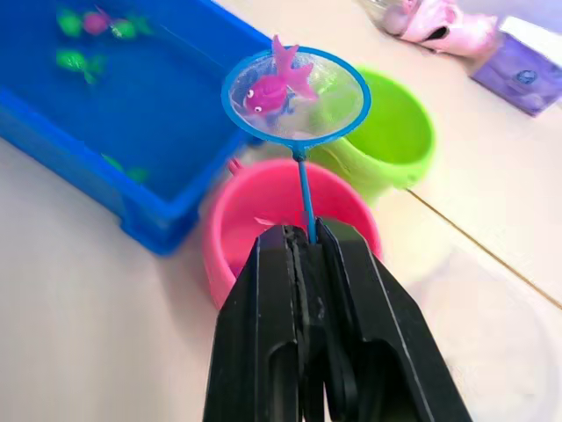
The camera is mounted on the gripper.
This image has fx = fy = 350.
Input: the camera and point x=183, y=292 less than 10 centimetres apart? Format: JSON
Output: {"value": false}
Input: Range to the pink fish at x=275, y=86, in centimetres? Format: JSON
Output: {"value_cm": 18.1}
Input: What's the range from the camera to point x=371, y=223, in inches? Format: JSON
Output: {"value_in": 9.0}
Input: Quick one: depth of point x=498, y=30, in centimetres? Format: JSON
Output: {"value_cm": 52.8}
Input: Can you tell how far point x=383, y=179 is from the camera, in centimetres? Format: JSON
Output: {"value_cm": 26.7}
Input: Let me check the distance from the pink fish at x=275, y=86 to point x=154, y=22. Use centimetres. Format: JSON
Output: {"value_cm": 23.4}
